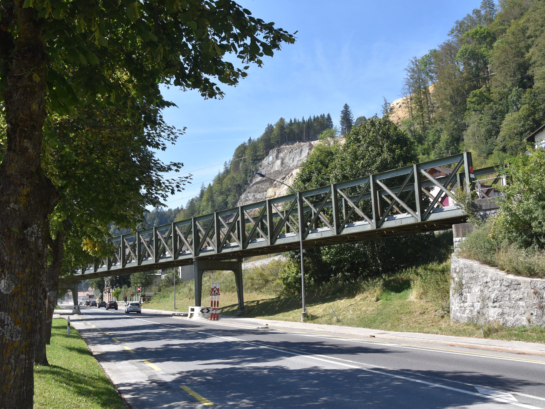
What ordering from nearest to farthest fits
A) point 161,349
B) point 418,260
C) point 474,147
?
1. point 161,349
2. point 418,260
3. point 474,147

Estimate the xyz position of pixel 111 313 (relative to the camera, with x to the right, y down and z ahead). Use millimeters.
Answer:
(-18740, 12760, 52307)

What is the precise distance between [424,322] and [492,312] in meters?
3.68

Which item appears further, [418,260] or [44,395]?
[418,260]

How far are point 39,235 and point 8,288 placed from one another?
2.22 feet

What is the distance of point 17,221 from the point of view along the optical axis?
16.5ft

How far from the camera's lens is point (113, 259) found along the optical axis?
47878 mm

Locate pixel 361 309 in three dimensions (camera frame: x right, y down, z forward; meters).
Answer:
(4.84, 5.66, 24.08)

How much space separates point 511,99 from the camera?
75.9m

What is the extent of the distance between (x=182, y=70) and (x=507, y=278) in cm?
1331

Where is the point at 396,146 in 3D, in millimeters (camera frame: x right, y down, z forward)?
(9088, -4234, 32417)

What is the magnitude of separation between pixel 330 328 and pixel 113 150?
45.7ft

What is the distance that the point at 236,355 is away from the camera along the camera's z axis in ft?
44.3

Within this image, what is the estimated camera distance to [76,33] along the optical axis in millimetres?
5626

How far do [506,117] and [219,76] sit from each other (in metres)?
75.8

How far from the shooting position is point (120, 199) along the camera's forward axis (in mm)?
10767

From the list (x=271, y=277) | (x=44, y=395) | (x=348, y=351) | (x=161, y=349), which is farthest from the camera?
(x=271, y=277)

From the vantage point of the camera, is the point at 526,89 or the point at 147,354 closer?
the point at 147,354

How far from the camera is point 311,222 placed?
27.4 metres

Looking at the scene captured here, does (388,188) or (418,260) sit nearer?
(388,188)

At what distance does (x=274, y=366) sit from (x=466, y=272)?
10067 mm

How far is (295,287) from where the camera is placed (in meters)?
34.8

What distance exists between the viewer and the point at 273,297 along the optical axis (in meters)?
38.3
